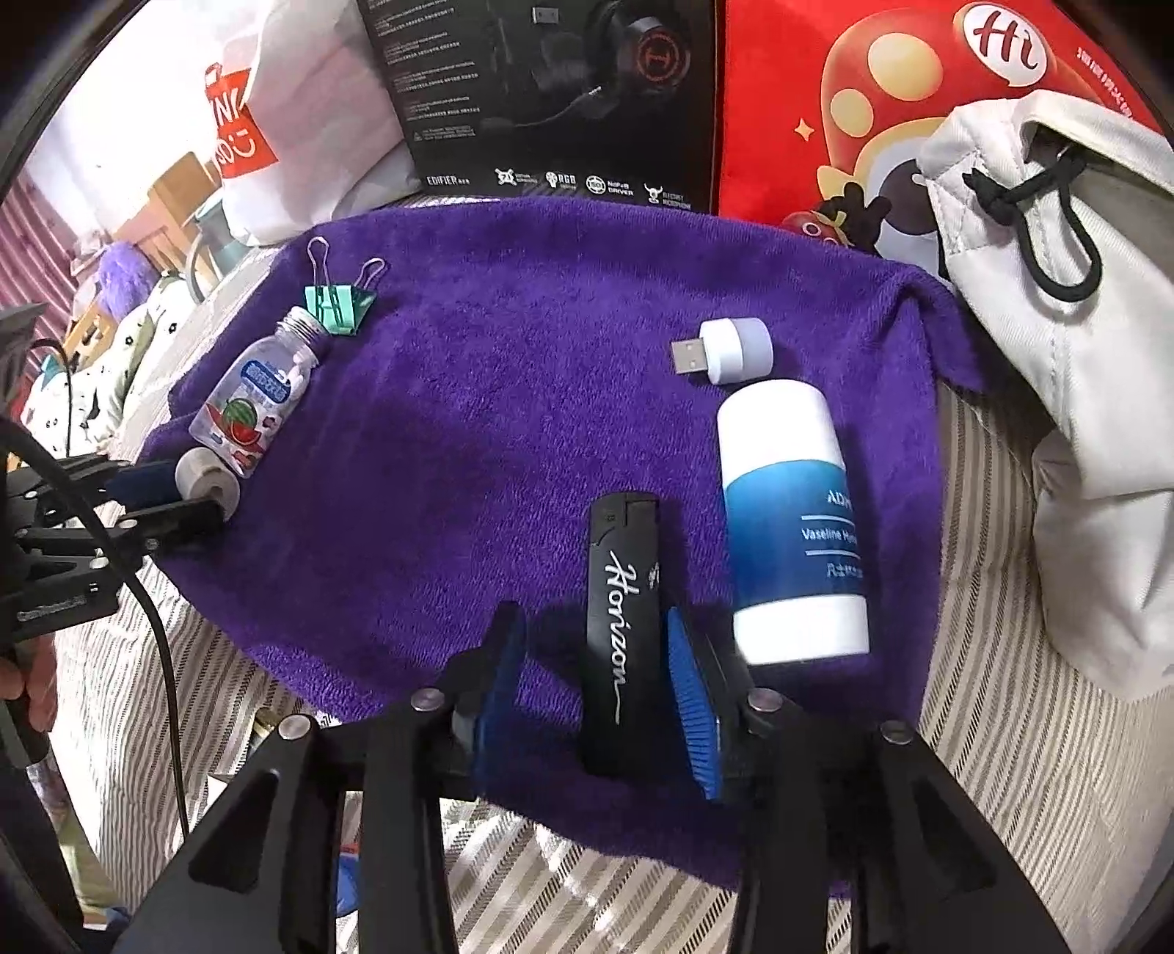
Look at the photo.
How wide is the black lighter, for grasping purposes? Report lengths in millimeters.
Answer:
It measures about 20 millimeters.
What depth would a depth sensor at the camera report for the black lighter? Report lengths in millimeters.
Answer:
Roughly 115 millimeters from the viewpoint.
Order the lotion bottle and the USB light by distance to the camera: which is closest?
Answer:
the lotion bottle
